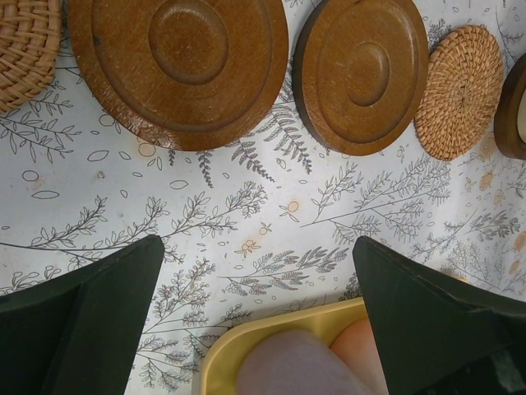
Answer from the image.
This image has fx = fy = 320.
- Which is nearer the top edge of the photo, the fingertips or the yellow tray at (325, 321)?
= The fingertips.
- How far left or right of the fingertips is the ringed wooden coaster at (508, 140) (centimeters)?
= right: 24
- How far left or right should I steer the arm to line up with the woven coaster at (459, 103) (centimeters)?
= right: 17
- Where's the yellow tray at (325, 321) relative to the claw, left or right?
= right
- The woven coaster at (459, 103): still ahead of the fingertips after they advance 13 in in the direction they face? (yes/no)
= No.
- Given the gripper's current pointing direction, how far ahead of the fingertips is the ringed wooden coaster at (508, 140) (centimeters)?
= 16
